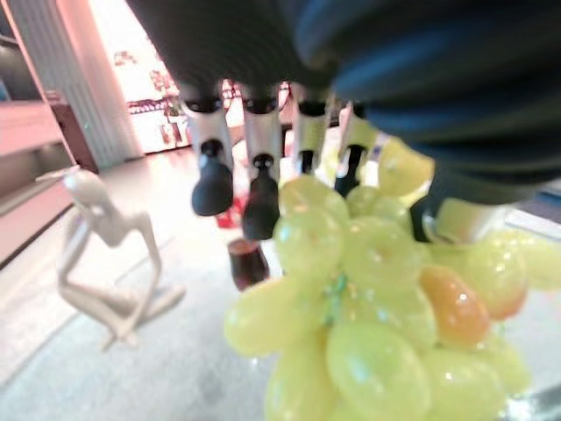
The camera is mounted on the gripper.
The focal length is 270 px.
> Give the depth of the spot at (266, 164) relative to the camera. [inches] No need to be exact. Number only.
5
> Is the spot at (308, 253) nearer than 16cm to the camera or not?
Yes
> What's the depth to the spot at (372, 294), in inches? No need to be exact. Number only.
3
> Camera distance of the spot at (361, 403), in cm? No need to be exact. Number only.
7
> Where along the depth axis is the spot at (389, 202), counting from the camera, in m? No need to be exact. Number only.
0.10
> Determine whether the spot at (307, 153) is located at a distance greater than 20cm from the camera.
No
